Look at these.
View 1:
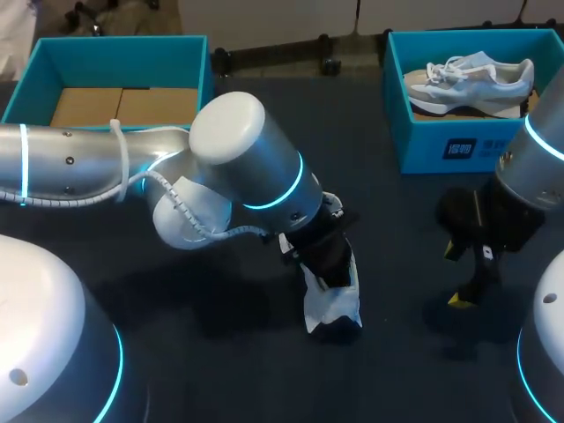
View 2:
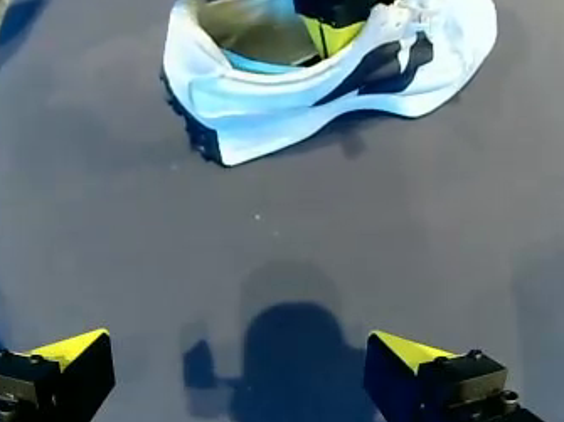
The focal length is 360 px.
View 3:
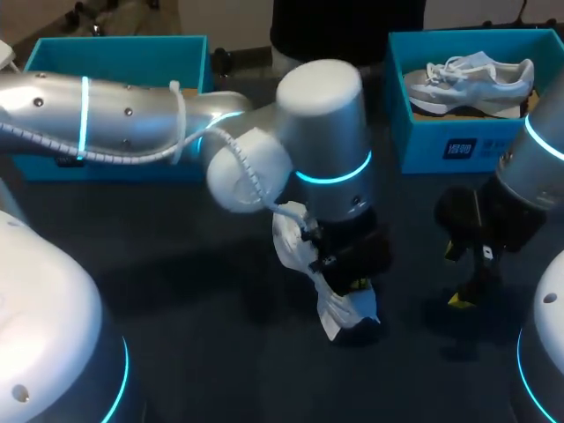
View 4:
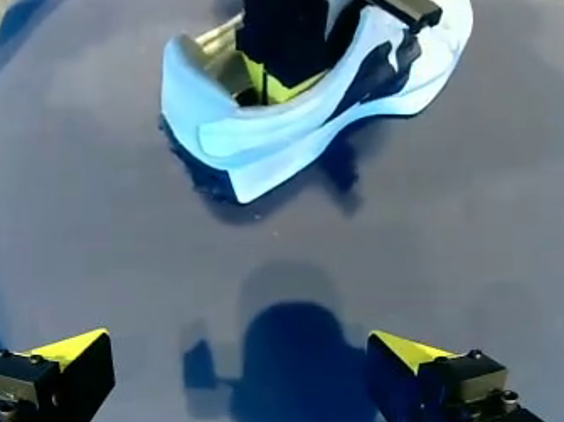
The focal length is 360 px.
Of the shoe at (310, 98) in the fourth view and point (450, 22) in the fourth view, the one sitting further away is point (450, 22) in the fourth view.
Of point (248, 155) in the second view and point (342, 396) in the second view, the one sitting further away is point (248, 155) in the second view.
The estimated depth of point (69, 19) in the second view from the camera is 12.4 inches.
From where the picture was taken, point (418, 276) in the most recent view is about 9.5 inches away.
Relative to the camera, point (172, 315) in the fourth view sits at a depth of 9.4 inches.
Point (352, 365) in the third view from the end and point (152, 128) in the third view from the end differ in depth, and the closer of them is point (352, 365) in the third view from the end.
